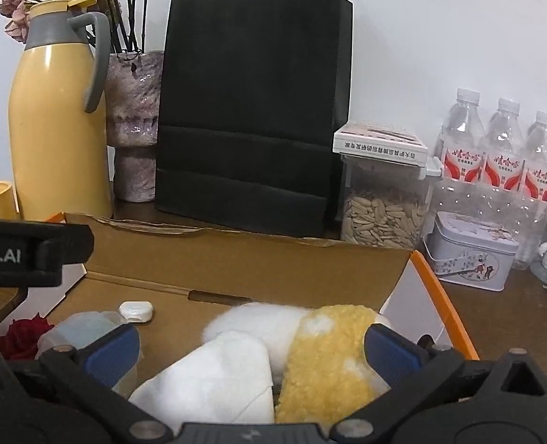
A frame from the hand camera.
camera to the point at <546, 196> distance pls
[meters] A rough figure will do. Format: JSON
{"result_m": 0.37}
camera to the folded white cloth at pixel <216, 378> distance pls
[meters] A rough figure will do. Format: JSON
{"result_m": 0.17}
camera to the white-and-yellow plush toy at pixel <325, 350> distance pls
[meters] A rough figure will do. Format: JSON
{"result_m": 0.17}
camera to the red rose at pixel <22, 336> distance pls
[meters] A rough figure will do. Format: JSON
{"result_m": 0.18}
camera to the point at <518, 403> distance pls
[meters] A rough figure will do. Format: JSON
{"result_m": 0.05}
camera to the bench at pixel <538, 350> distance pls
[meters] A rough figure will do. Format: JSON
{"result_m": 0.26}
